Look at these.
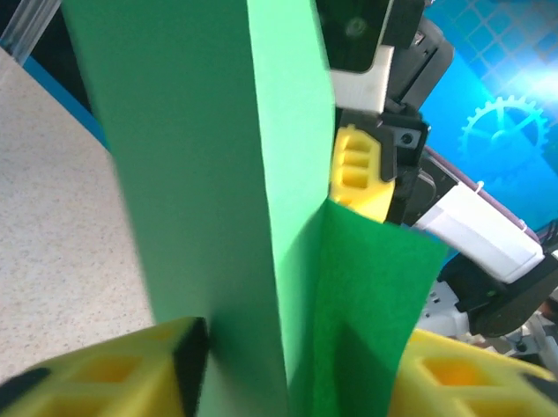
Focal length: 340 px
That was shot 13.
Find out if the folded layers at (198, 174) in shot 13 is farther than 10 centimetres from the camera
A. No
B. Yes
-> A.
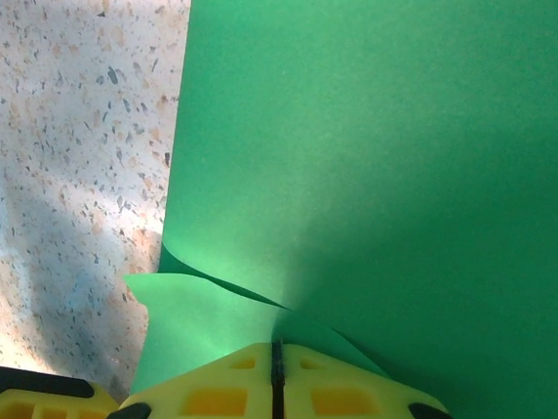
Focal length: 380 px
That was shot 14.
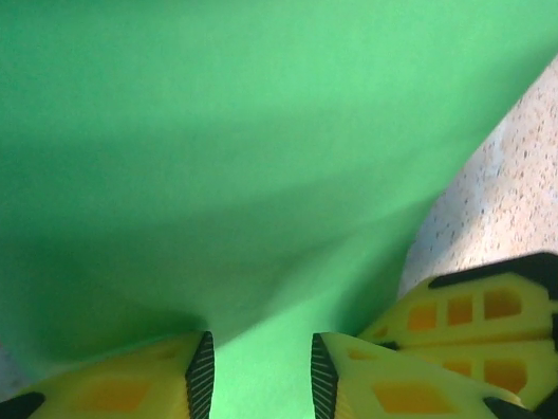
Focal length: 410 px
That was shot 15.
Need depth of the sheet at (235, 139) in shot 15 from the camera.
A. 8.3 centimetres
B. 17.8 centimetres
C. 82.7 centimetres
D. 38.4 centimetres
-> A.
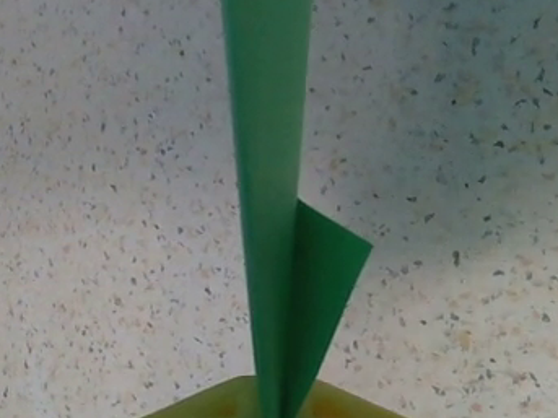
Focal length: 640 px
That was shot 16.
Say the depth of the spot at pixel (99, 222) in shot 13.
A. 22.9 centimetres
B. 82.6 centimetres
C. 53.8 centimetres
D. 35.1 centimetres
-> C.
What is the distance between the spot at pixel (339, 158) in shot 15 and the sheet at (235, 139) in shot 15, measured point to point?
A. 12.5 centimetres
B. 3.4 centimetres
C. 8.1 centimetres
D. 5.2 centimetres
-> B.
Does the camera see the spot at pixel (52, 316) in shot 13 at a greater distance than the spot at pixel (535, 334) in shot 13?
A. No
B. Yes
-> A.
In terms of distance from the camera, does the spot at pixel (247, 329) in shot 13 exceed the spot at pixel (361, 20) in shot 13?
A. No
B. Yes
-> A.
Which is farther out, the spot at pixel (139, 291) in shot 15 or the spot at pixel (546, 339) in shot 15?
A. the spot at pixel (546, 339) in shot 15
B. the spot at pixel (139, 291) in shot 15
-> A.
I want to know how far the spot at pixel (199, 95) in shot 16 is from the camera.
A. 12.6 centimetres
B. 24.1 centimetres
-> B.
